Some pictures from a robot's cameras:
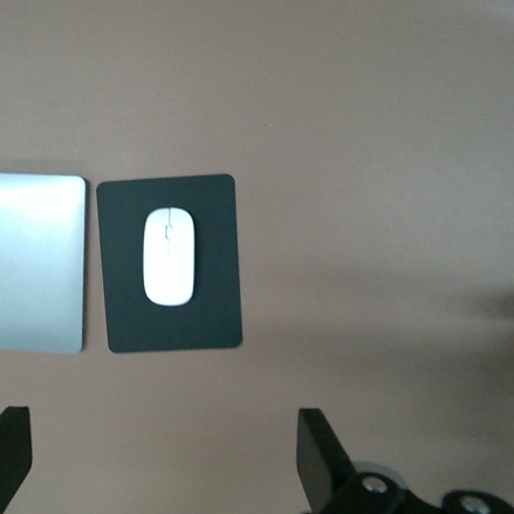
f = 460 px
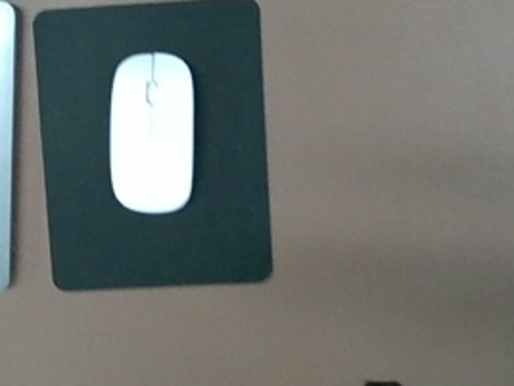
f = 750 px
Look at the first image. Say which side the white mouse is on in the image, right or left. left
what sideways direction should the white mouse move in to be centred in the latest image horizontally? right
